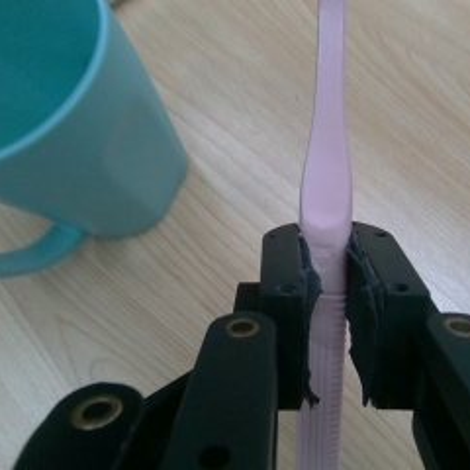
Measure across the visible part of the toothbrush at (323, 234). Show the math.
Real span ~ 1.0 cm
Edges: (302, 234), (349, 235)
Span in the image = sqrt((349 - 302)**2 + (235 - 234)**2) = 47 px
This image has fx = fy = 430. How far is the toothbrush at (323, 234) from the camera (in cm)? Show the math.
Distance = focal length * real span / span in the image = 430 * 1.0 / 47 = 9.1 cm
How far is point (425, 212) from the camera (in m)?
0.210
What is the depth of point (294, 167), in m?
0.225
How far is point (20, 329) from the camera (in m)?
0.217
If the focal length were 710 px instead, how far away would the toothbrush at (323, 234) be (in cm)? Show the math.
Distance = focal length * real span / span in the image = 710 * 1.0 / 47 = 15.1 cm
